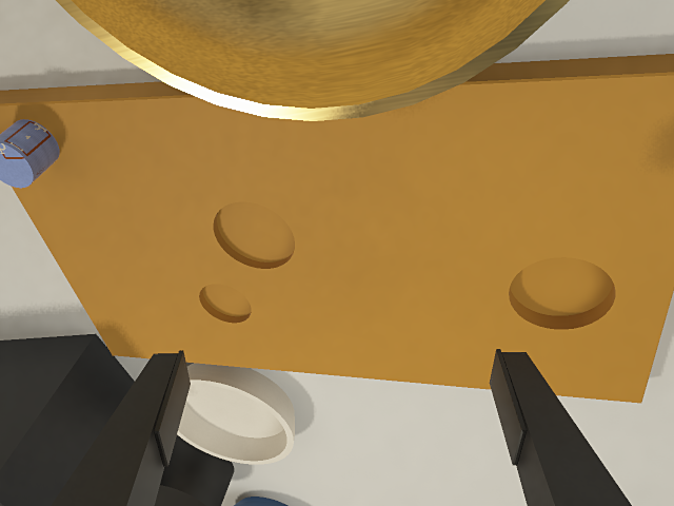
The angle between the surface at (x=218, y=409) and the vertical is 90°.
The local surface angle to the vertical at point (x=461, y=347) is 90°.
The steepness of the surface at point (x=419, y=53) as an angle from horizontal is 64°.
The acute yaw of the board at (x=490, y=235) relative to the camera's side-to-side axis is 9°.
